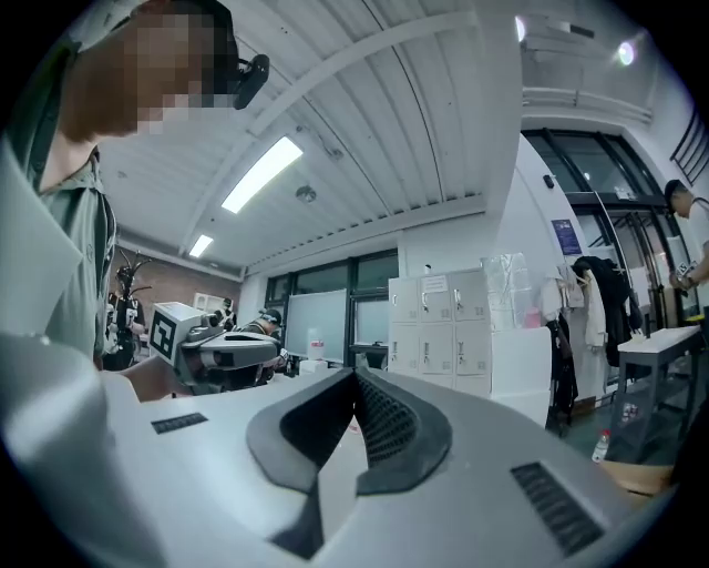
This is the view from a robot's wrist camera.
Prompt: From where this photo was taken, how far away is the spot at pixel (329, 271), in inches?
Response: 126.8 inches

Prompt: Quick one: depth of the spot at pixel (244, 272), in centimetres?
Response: 404.8 centimetres

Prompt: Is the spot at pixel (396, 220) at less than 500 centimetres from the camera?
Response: yep

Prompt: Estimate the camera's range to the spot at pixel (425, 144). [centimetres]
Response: 118.4 centimetres

